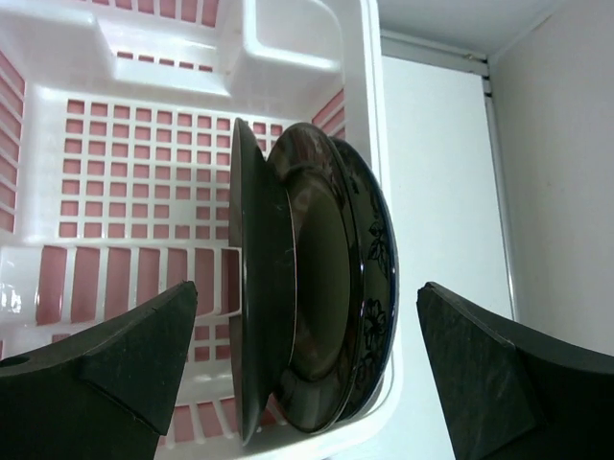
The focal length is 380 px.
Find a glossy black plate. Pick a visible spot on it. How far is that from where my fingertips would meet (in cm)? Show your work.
Where the fingertips would meet: at (306, 289), depth ≈ 14.9 cm
Glossy black plate: at (312, 392), depth ≈ 25.0 cm
Ahead = object depth - fingertip depth = 25.0 - 14.9 = 10.1 cm
Right of the fingertips ≈ 0.2 cm
Down from the fingertips ≈ 8.4 cm
Total distance = √(ahead² + right² + down²) = √(10.1² + 0.2² + 8.4²) = 13.1 cm
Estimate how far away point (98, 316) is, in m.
0.304
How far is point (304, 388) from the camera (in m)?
0.259
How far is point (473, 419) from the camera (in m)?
0.100
